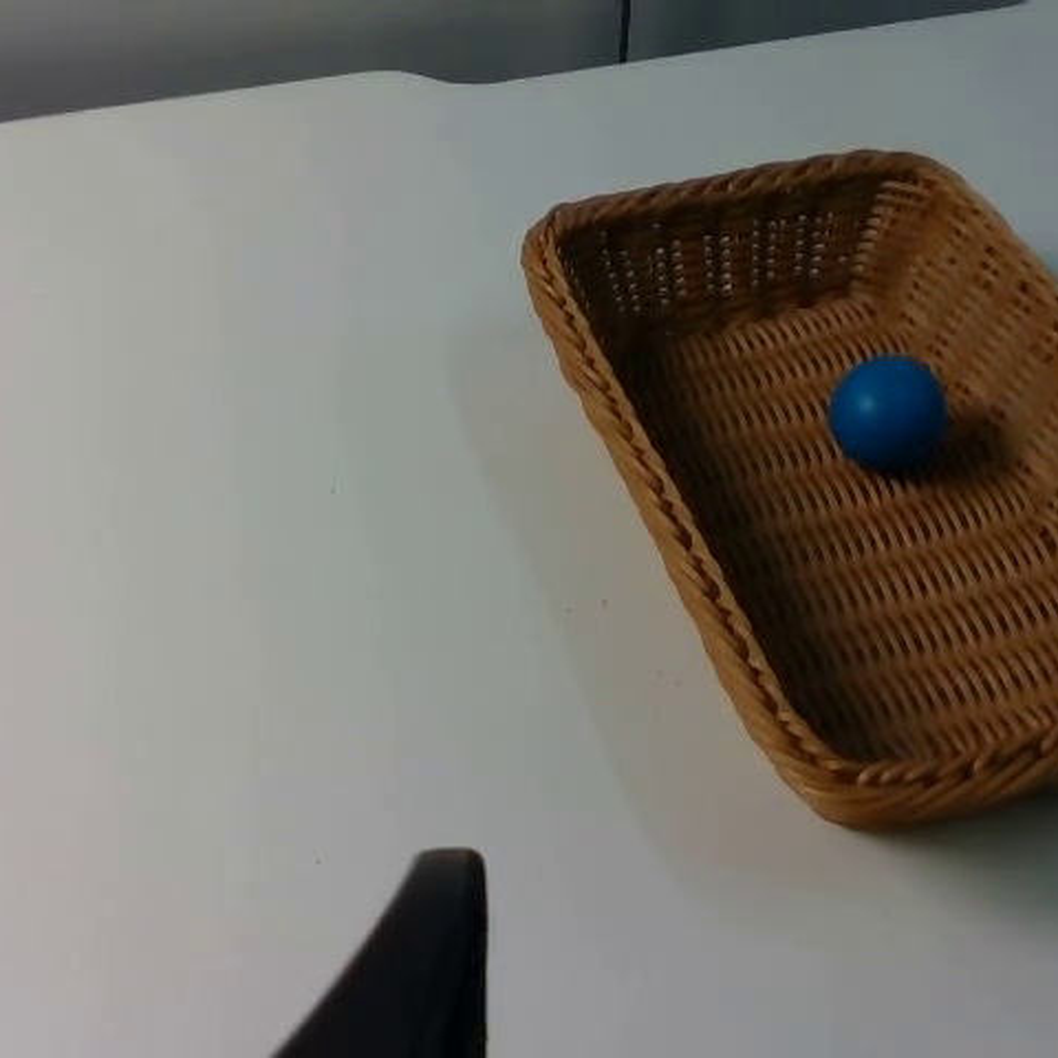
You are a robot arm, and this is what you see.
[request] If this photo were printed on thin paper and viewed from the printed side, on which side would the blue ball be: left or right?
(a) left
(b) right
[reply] b
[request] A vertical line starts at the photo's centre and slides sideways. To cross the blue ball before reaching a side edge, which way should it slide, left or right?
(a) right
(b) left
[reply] a
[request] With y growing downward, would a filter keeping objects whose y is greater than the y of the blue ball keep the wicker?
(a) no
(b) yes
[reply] b
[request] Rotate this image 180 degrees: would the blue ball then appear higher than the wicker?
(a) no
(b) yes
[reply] a
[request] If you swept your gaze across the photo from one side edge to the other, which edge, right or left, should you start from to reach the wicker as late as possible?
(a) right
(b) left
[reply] b
